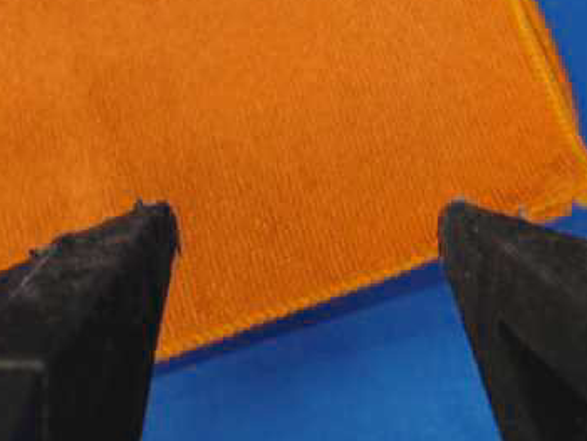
distance from camera to the spot at (539, 438) (centimeters)?

approx. 12.3 cm

how far behind the spot at (52, 381), depth-wise, is the spot at (20, 227) (centimeters)?

approx. 20.5 cm

Is the spot at (576, 346) or the spot at (451, 354) the nearer one?

the spot at (576, 346)

Report the depth value at the spot at (135, 342). Use centimeters.

approx. 12.5 cm

If I'm looking through this camera, how far away is the spot at (240, 404) (centimeters)?

approx. 29.2 cm

Not the pixel distance, the real one: how far is the spot at (451, 354) from the spot at (539, 438) (centimeters)?

approx. 17.7 cm

